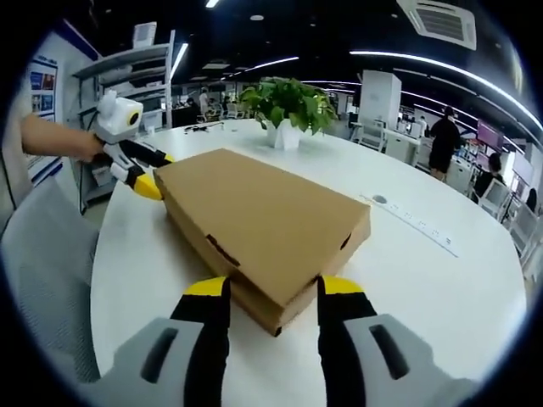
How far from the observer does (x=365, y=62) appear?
3324mm

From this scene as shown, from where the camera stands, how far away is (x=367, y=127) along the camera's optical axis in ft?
8.886

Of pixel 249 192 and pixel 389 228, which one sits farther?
pixel 389 228

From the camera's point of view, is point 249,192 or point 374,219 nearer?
point 249,192

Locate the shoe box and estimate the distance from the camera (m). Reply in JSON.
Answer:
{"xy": [264, 229], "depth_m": 0.139}

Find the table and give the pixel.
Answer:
(440, 288)

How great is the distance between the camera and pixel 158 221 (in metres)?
0.281

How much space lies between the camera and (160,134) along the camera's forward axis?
1.165 metres

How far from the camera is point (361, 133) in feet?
9.389

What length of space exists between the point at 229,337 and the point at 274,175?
196 mm

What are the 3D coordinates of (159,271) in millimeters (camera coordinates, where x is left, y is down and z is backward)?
(152, 96, -192)

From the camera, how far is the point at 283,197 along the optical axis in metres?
0.181

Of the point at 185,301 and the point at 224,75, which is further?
the point at 224,75

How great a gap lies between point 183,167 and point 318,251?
23.5 centimetres

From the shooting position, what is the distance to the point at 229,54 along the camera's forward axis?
3863 millimetres

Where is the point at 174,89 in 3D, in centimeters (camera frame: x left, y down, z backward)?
(345.8, -394.6, -475.0)

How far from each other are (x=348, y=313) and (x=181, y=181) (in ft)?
0.758

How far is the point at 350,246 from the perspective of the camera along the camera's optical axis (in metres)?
0.144

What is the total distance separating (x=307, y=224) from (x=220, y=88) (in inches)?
273.59
